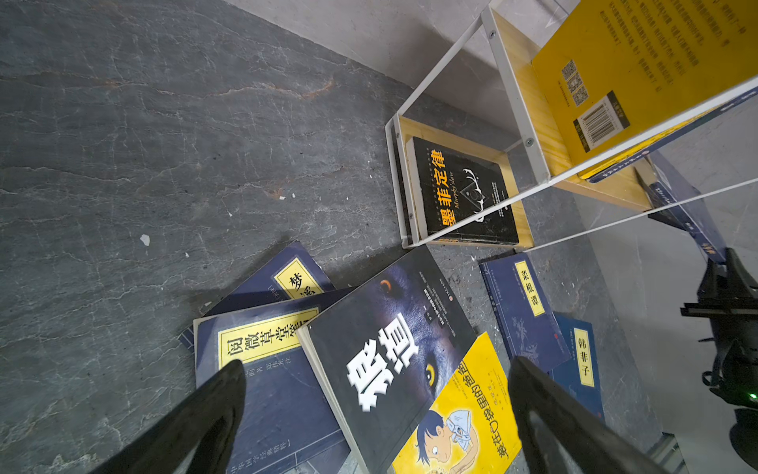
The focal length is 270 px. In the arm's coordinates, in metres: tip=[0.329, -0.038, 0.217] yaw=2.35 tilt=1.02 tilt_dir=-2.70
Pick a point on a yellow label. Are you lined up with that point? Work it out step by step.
Yellow label: at (248, 343)
Where the gripper would land if lowered straight down: (277, 373)
Error right in the picture ≈ -0.028 m
Error up in the picture ≈ 0.022 m
Picture right, in the arm's axes = (cos(yaw), sin(yaw)) = (cos(2.35), sin(2.35)) = (-0.703, 0.711)
Picture up, in the arm's axes = (-sin(yaw), cos(yaw)) = (-0.711, -0.703)
Move = error right × picture right + error up × picture up = -0.028 × (-0.703, 0.711) + 0.022 × (-0.711, -0.703) = (0.004, -0.035) m
Goal = tip + move = (0.329, -0.038) + (0.004, -0.035) = (0.333, -0.073) m
Distance to move = √(0.004² + (-0.035)²) = 0.035 m
Lined up (within 0.02 m)? 0.035 ≥ 0.02, so no
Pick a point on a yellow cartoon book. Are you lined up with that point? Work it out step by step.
Yellow cartoon book: at (464, 438)
Where the gripper would land if lowered straight down: (277, 373)
Error right in the picture ≈ 0.227 m
Error up in the picture ≈ -0.067 m
Picture right, in the arm's axes = (cos(yaw), sin(yaw)) = (cos(2.35), sin(2.35)) = (-0.703, 0.711)
Picture up, in the arm's axes = (-sin(yaw), cos(yaw)) = (-0.711, -0.703)
Move = error right × picture right + error up × picture up = 0.227 × (-0.703, 0.711) + (-0.067) × (-0.711, -0.703) = (-0.112, 0.208) m
Goal = tip + move = (0.329, -0.038) + (-0.112, 0.208) = (0.217, 0.170) m
Distance to move = √((-0.112)² + 0.208²) = 0.236 m
Lined up (within 0.02 m)? 0.236 ≥ 0.02, so no
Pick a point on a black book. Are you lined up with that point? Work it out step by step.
Black book: at (385, 346)
Where the gripper would land if lowered straight down: (277, 373)
Error right in the picture ≈ 0.105 m
Error up in the picture ≈ 0.023 m
Picture right, in the arm's axes = (cos(yaw), sin(yaw)) = (cos(2.35), sin(2.35)) = (-0.703, 0.711)
Picture up, in the arm's axes = (-sin(yaw), cos(yaw)) = (-0.711, -0.703)
Move = error right × picture right + error up × picture up = 0.105 × (-0.703, 0.711) + 0.023 × (-0.711, -0.703) = (-0.090, 0.058) m
Goal = tip + move = (0.329, -0.038) + (-0.090, 0.058) = (0.239, 0.020) m
Distance to move = √((-0.090)² + 0.058²) = 0.107 m
Lined up (within 0.02 m)? 0.107 ≥ 0.02, so no
